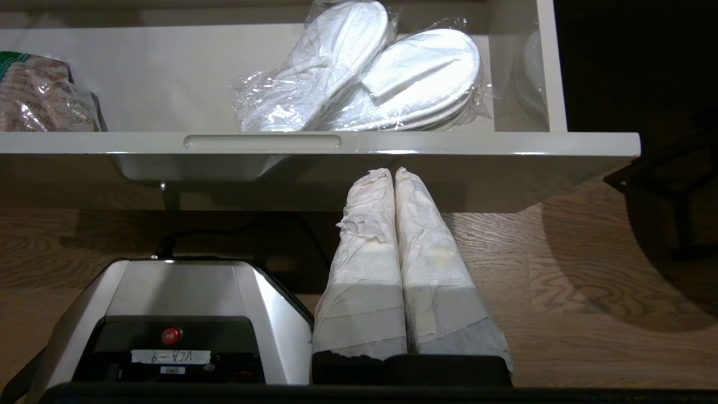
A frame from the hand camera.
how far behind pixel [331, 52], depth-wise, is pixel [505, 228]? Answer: about 15.6 inches
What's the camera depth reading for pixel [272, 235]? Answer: about 33.9 inches
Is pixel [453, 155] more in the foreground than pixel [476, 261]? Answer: yes
